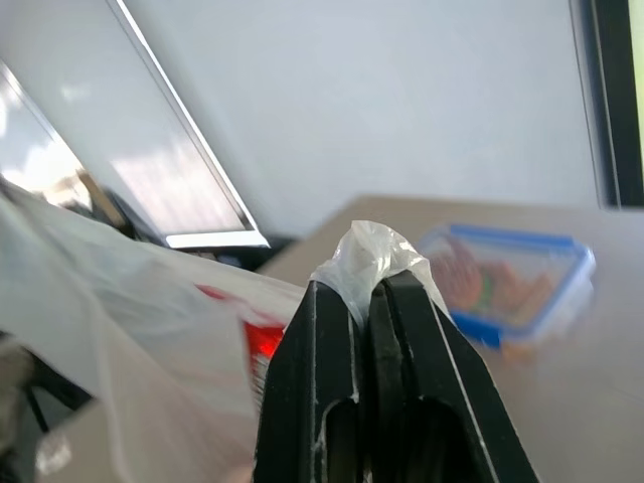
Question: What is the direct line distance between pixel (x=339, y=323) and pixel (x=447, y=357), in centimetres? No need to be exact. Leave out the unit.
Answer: 2

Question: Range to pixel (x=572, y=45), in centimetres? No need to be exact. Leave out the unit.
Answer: 62

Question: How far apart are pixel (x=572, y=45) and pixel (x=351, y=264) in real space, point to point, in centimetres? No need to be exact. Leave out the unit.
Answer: 74

